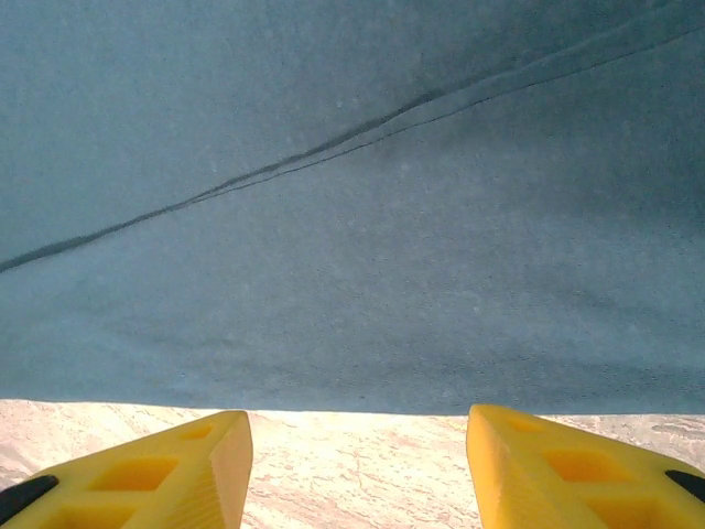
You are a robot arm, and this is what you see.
Work out whether the point at (204,300) or the point at (51,262) is the more distant one.
A: the point at (51,262) B: the point at (204,300)
Answer:
A
Range to the point at (619,452)?
A: 11.5 cm B: 6.8 cm
Answer:
B
Distance of the point at (256,317) from the lens?
A: 20.3 cm B: 9.8 cm C: 2.3 cm D: 4.7 cm
Answer:
A
Do you think the point at (529,305) or the point at (138,445) is closer to the camera?
A: the point at (138,445) B: the point at (529,305)
Answer:
A
Please report the distance between the lens and the point at (123,273).
A: 16.2 cm B: 23.0 cm
Answer:
B
What's the distance between the point at (123,273) and the point at (204,300)?
A: 5.4 cm B: 7.7 cm
Answer:
A
How much distance lies between the point at (256,317) and the point at (619,452), point to point?
A: 41.9 cm B: 16.2 cm C: 26.0 cm
Answer:
B
